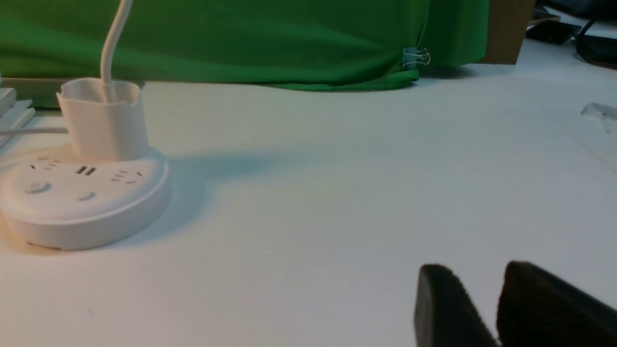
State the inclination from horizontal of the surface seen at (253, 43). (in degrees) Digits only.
90
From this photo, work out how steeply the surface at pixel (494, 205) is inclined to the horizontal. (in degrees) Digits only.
0
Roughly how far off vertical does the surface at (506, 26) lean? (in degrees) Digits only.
5
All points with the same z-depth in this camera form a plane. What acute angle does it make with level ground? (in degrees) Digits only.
57
